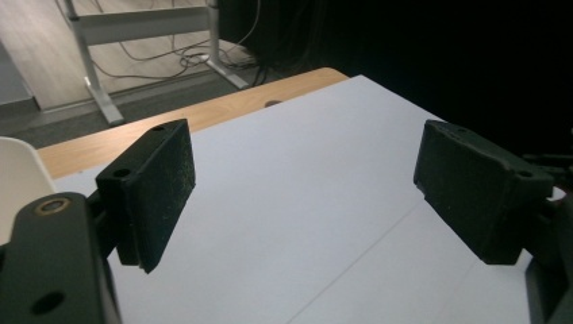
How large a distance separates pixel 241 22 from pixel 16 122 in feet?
4.589

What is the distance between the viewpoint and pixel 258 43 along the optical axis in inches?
80.43

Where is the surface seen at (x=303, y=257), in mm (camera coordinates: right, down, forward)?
(19, 105, 323)

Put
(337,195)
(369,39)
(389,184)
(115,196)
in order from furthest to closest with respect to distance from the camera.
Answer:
1. (369,39)
2. (389,184)
3. (337,195)
4. (115,196)

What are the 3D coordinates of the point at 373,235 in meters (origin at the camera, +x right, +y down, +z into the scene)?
(0.107, 0.090, 0.359)

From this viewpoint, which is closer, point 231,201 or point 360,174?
point 231,201

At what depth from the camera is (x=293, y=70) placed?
1780mm

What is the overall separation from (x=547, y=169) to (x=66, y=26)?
3.128 metres

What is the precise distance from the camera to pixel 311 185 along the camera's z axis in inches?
16.09

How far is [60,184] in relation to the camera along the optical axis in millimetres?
354

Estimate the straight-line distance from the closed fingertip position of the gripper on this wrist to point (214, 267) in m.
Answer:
0.237

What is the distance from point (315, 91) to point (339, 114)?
0.431ft

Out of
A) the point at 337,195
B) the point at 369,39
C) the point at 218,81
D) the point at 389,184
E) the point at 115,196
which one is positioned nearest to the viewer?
the point at 115,196

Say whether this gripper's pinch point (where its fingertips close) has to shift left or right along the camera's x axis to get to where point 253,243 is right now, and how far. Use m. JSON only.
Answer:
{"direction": "left", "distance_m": 0.041}

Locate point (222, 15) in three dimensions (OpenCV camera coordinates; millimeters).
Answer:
(-448, -1028, 2046)

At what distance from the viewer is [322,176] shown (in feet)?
1.398

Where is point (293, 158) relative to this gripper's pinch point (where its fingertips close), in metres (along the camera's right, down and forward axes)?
(0.007, -0.001, 0.340)

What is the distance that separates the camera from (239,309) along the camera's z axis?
0.892 feet

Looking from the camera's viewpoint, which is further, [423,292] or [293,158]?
[293,158]

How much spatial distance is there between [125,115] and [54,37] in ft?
4.145

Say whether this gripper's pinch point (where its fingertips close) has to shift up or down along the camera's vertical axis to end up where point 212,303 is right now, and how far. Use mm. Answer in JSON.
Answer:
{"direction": "down", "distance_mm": 137}

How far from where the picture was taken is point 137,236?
72 mm

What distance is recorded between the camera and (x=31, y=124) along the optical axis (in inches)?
56.60

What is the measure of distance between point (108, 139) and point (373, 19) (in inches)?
53.79

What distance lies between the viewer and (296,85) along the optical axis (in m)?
0.677

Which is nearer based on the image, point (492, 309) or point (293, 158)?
point (492, 309)

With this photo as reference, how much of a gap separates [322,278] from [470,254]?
0.197 meters
